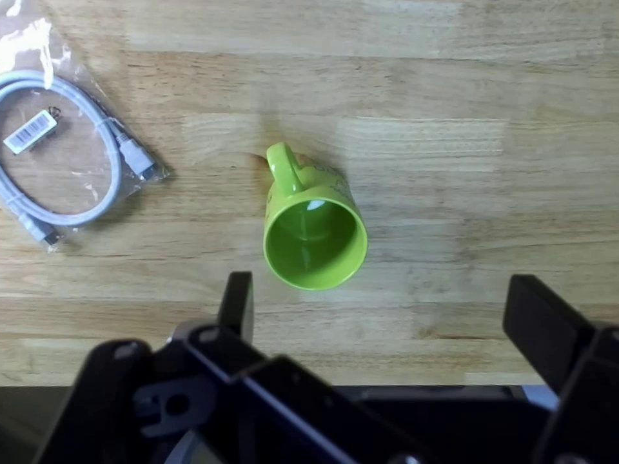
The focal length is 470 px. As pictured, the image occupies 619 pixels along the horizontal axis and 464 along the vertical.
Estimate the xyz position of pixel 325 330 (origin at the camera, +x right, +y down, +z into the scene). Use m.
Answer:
(0.018, 0.113, 0.540)

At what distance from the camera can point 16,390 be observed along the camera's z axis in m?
1.46

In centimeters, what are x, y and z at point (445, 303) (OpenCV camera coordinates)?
(15.1, 8.0, 53.2)

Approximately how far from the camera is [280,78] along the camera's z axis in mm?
418

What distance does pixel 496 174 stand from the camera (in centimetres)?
46.9

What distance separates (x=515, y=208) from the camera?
487 millimetres

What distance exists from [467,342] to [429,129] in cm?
26.1

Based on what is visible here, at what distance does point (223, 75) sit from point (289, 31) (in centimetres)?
6.8

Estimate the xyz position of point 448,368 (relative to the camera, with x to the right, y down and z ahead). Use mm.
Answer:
(166, 165, 574)

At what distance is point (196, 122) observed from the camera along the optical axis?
42.9cm

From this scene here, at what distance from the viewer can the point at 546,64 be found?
428mm

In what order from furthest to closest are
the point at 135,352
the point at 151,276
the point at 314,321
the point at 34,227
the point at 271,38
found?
the point at 314,321
the point at 151,276
the point at 34,227
the point at 271,38
the point at 135,352

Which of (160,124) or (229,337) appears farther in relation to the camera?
(160,124)

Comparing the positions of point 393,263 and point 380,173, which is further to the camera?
point 393,263

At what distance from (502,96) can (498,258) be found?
0.556 ft

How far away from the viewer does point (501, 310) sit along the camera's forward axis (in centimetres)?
54.1

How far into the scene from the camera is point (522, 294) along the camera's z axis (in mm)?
152

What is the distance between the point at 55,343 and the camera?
1.723 feet

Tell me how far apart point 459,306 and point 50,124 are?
452mm

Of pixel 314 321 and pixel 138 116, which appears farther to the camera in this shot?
pixel 314 321

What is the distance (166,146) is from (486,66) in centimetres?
29.8

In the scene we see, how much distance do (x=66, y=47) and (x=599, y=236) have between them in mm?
545

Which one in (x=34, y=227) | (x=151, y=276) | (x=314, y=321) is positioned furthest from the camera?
(x=314, y=321)
